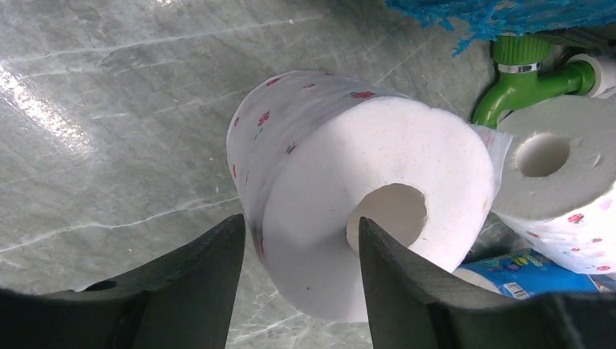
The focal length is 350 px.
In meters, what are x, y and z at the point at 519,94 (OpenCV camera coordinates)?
(0.166, -0.063, 0.267)

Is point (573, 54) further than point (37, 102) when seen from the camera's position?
Yes

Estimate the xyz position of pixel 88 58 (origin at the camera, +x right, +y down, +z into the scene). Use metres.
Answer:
(-0.117, -0.062, 0.187)

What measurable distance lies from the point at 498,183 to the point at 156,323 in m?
0.15

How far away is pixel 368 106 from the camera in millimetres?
124

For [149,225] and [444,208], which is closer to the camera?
[444,208]

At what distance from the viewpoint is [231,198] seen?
0.799 ft

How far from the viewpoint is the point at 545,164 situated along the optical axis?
26.5cm

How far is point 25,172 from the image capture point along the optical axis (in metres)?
0.20

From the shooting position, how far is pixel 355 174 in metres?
0.13

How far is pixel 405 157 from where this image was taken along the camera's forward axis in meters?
0.14

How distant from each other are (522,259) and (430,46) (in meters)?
0.22

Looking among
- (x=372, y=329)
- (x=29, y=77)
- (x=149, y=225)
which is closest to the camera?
(x=372, y=329)

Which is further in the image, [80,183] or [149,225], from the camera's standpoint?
[149,225]

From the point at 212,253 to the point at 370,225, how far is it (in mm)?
59

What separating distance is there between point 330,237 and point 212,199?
0.12m

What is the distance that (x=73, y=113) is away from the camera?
7.63 inches

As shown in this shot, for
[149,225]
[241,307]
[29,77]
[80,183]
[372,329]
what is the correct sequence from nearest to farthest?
1. [372,329]
2. [29,77]
3. [80,183]
4. [149,225]
5. [241,307]

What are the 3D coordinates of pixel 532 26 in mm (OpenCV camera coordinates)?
(97, -63, 146)

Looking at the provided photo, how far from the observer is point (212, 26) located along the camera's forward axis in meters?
0.20

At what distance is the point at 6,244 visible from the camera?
0.21 meters

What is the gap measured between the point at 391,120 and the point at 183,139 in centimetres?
14.1

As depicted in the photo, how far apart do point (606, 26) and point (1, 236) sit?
0.33m
